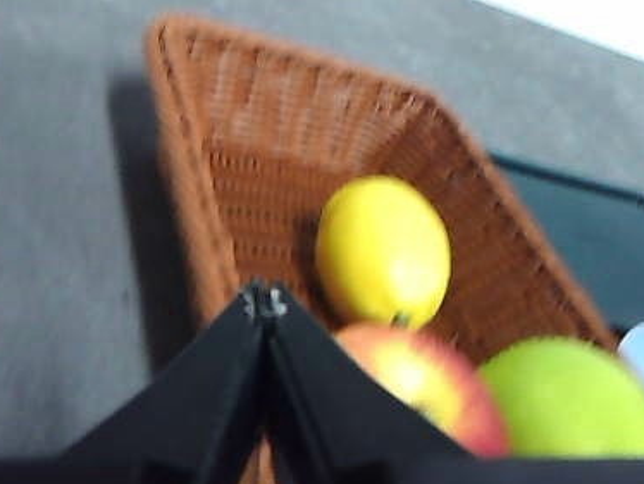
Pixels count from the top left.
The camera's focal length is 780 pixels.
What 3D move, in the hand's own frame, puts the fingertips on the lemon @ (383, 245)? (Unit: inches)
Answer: right: 2 inches / down: 3 inches / forward: 7 inches
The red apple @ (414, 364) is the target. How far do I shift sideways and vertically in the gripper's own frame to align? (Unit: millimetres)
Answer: right: 47 millimetres / down: 78 millimetres
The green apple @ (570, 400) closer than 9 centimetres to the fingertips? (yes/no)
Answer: no
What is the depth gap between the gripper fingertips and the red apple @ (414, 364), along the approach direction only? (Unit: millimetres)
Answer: about 93 millimetres
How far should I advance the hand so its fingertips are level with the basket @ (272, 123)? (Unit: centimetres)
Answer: about 29 centimetres
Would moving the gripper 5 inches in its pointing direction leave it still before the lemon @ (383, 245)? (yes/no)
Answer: yes
